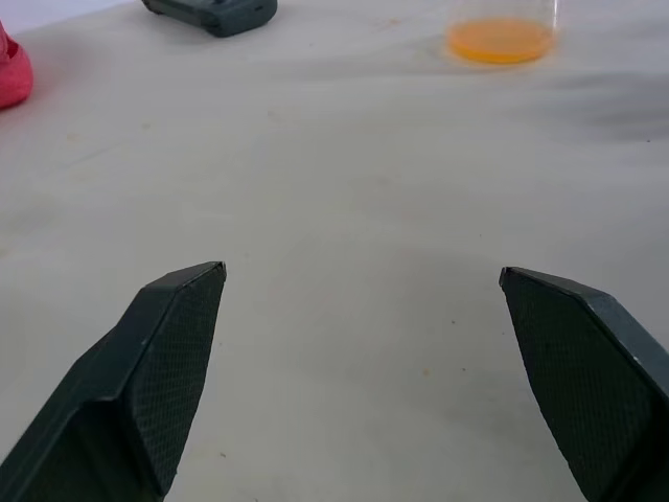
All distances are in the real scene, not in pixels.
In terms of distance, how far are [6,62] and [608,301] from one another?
488 mm

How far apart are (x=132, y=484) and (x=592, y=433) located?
0.243 ft

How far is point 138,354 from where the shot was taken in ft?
0.197

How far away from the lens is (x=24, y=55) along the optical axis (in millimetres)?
379

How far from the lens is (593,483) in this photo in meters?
0.067

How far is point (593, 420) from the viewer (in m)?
0.066

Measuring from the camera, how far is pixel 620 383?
62 millimetres

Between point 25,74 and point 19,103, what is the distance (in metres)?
0.027

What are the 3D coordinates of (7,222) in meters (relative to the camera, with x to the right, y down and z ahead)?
(-0.203, -0.017, 0.251)

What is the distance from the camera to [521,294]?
93mm

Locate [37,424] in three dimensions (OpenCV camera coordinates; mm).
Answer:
(-40, 23, 54)

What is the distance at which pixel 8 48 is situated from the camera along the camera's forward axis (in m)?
0.379

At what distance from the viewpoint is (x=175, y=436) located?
2.71 inches

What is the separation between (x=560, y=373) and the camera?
75mm

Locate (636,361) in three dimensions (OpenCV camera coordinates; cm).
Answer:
(4.5, 1.7, 6.0)

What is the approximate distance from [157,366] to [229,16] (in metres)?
0.490

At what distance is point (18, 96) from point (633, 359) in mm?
501
